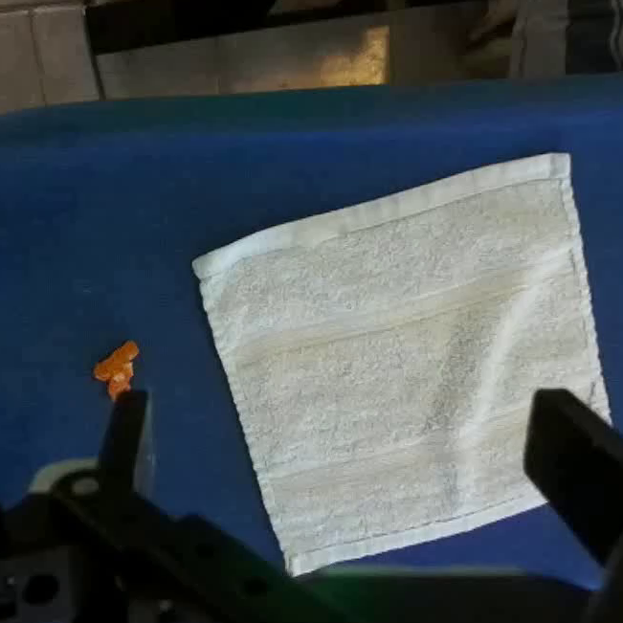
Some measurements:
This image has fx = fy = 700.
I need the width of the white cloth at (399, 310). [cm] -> ~23.1 cm
